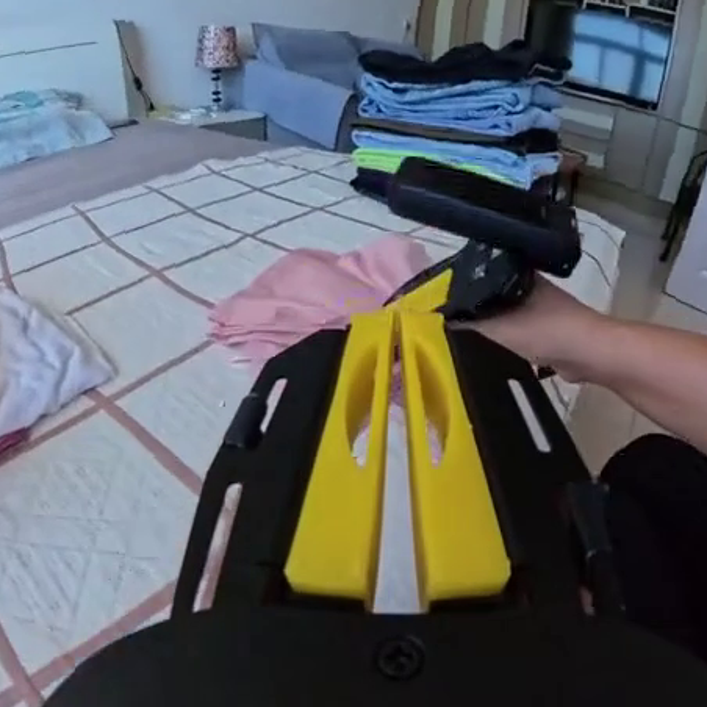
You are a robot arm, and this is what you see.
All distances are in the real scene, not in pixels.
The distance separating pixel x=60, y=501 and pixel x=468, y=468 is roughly 0.31 m.
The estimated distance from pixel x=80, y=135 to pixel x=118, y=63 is 0.63 m.
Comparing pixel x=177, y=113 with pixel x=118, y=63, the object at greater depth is pixel x=177, y=113.
